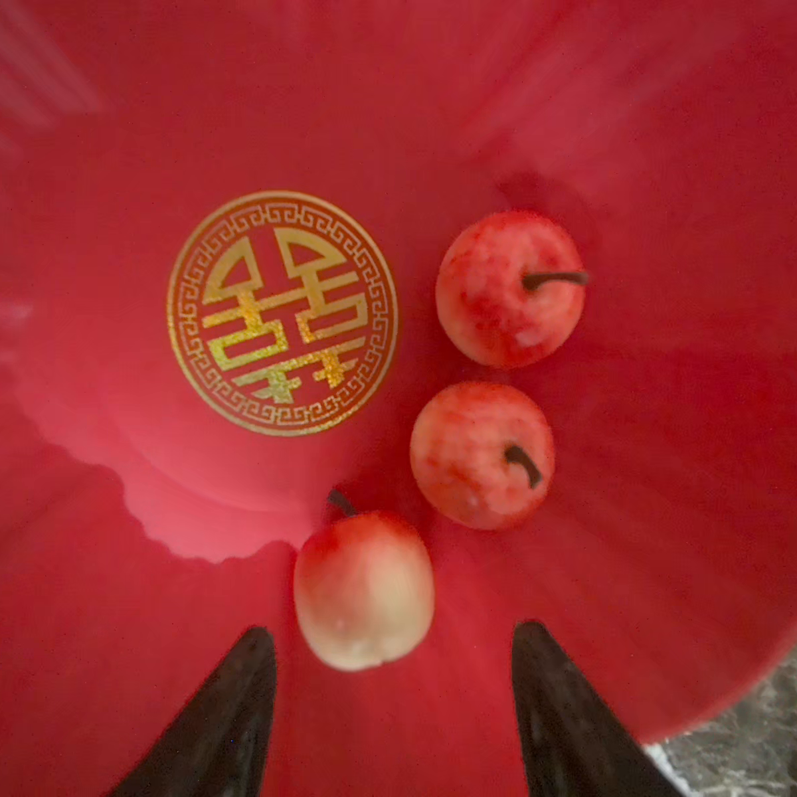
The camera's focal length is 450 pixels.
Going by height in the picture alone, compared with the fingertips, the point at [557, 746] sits lower.
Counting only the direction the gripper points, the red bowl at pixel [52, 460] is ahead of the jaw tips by 3.0 cm.
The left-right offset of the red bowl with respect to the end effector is 8.7 cm to the left.
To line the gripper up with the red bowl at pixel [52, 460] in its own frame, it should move 8.7 cm to the left and 2.4 cm up.
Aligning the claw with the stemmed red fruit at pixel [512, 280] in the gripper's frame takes 2.5 cm to the right and 6.5 cm up.
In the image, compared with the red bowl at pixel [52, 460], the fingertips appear lower.
